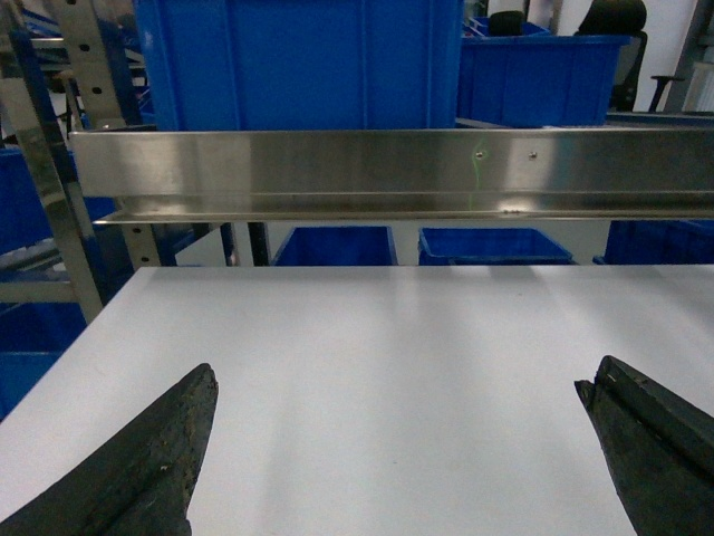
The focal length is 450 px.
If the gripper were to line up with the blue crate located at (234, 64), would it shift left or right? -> left
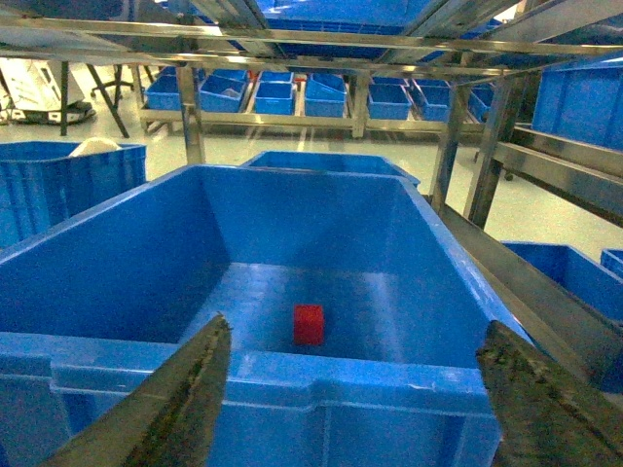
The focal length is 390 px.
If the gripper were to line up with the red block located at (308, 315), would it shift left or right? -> left
